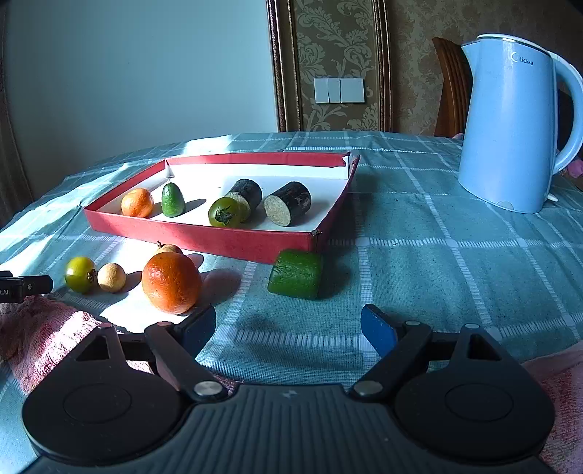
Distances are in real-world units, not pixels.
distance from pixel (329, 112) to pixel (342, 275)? Approx. 79.2cm
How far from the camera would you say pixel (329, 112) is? Approx. 83.7cm
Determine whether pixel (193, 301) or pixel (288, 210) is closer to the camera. Pixel (193, 301)
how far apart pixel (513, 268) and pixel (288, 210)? Approx. 21.7cm
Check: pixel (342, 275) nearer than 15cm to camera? No
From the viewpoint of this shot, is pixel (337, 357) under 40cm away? Yes
